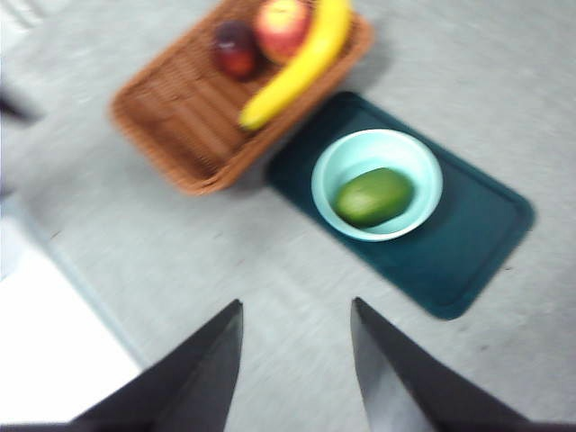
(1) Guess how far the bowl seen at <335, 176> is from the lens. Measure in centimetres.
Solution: The bowl seen at <335, 176> has a depth from the camera of 44.2 cm.
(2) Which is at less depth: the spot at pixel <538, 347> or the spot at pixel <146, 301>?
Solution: The nearer to the camera, of the spot at pixel <538, 347> and the spot at pixel <146, 301>, is the spot at pixel <538, 347>.
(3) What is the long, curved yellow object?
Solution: It is a banana.
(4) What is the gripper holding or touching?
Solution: Nothing.
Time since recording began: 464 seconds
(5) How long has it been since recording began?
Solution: 464 seconds
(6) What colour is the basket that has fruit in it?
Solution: The basket is brown.
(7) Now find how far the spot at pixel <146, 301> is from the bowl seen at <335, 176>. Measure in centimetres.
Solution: The Euclidean distance from the bowl seen at <335, 176> to the spot at pixel <146, 301> measures 25.5 cm.
